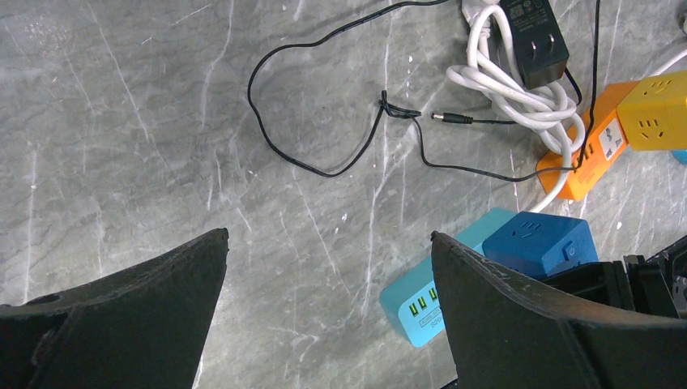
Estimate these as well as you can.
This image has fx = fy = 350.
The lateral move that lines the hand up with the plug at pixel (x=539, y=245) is 0.162 meters to the right.
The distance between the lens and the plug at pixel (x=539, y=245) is 0.275 meters.
